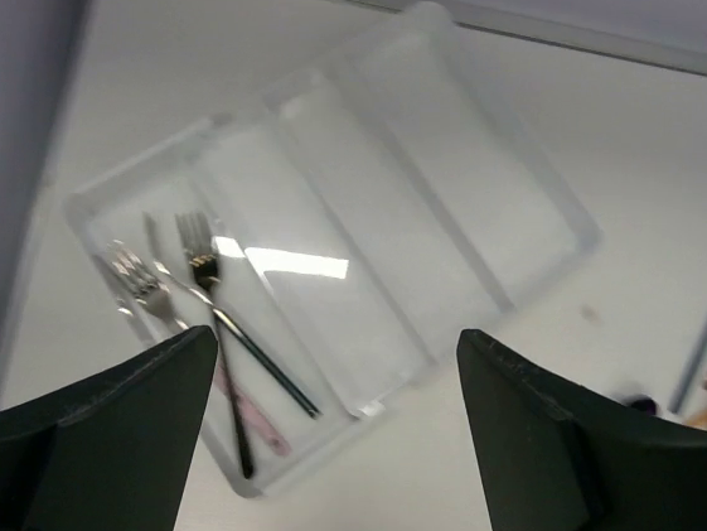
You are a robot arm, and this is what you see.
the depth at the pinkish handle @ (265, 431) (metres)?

Roughly 0.390m.

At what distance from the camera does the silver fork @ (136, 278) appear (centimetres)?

Roughly 40.1cm.

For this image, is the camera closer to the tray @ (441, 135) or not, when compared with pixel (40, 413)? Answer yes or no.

No.

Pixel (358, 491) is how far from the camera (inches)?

Roughly 15.5in.

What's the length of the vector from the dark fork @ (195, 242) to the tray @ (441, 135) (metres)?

Roughly 0.238m.

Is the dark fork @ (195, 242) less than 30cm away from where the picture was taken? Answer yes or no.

No.

